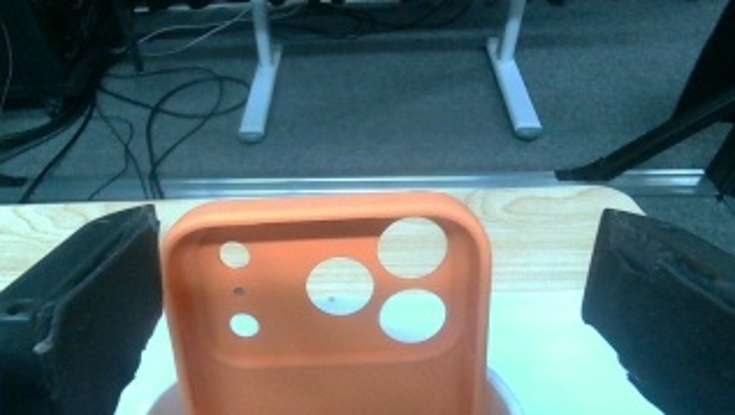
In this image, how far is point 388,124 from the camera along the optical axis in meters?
1.45

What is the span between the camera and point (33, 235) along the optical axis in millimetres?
316

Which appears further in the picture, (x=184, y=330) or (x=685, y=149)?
(x=685, y=149)

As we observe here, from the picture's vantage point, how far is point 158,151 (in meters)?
1.35

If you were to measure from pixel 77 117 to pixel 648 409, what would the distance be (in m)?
1.63

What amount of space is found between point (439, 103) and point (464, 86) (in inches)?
4.73

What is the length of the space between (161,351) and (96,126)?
4.628 ft

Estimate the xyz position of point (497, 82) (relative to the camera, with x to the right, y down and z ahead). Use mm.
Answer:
(391, -382, 1572)

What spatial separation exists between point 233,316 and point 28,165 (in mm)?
1509

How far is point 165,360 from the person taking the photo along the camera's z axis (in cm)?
24.4

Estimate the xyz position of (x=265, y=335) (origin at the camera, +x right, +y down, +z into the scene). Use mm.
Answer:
(-22, 28, 109)

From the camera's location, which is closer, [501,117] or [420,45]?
[501,117]

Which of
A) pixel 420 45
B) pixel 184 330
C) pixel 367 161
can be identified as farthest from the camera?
pixel 420 45

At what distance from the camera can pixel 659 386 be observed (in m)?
0.08

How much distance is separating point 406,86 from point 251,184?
610 millimetres

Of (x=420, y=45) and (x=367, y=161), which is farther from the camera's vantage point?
(x=420, y=45)

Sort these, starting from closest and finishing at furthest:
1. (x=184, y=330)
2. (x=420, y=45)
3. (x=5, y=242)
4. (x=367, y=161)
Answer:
(x=184, y=330)
(x=5, y=242)
(x=367, y=161)
(x=420, y=45)

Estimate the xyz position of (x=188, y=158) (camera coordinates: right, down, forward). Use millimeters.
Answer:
(-490, -134, 1341)

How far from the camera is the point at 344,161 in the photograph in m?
1.34

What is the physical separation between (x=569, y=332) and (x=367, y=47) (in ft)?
5.33

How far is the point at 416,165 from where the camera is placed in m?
1.34

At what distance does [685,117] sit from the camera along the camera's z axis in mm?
1149

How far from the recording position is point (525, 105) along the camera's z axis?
57.48 inches
